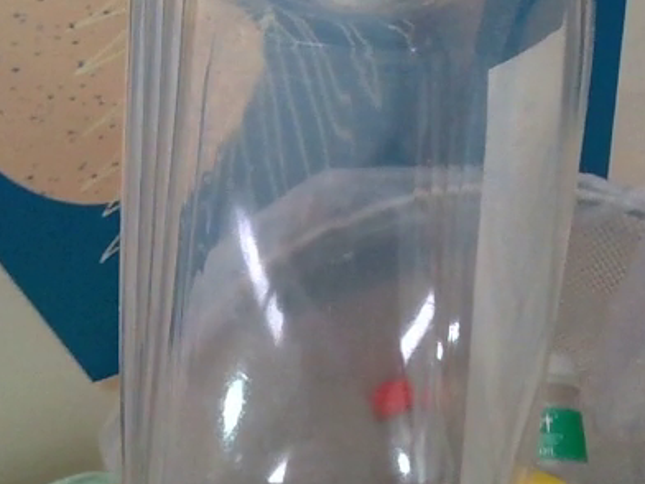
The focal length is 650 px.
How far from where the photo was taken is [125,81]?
1.146ft

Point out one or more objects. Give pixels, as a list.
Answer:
- clear plastic bottle (352, 292)

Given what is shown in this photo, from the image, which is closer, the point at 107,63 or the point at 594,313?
the point at 594,313

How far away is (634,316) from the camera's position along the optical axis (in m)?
0.285

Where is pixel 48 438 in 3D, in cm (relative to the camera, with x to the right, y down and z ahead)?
(-22.1, 15.9, 50.7)

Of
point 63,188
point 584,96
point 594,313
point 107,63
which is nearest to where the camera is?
point 594,313

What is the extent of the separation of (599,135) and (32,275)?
0.392 m

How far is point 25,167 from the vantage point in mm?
365

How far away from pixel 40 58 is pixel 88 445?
1.085 ft

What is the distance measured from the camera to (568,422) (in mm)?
334

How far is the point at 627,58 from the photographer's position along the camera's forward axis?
16.49 inches

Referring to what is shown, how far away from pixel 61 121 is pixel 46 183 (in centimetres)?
4.2

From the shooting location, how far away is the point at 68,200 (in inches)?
15.12

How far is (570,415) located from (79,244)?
1.001 feet

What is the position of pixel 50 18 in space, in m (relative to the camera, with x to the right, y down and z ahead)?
(-0.135, -0.110, 0.320)

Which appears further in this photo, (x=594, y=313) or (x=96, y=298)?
(x=96, y=298)

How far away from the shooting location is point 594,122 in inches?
17.48

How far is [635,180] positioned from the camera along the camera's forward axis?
48.8 centimetres
